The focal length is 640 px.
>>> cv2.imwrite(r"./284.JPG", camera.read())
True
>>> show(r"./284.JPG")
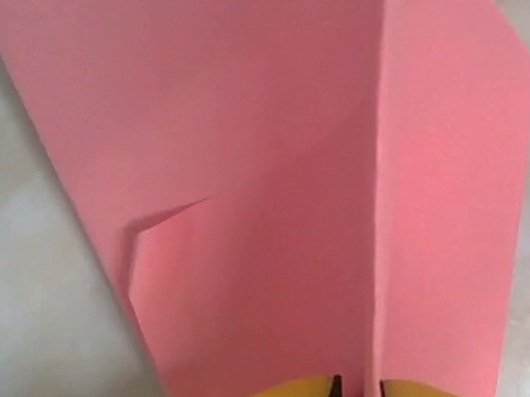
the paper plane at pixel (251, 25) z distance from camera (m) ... 0.122
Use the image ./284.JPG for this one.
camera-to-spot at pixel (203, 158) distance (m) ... 0.113
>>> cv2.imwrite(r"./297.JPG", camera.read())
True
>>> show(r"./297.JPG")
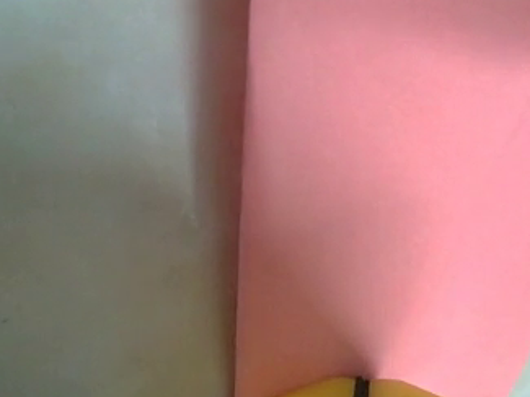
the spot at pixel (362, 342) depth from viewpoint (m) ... 0.091
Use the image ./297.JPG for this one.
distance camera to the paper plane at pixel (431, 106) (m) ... 0.087
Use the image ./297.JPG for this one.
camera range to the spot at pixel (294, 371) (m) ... 0.085
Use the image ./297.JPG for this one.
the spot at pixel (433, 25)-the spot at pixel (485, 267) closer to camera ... spot at pixel (433, 25)
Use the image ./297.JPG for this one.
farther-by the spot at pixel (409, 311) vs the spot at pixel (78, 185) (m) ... 0.031
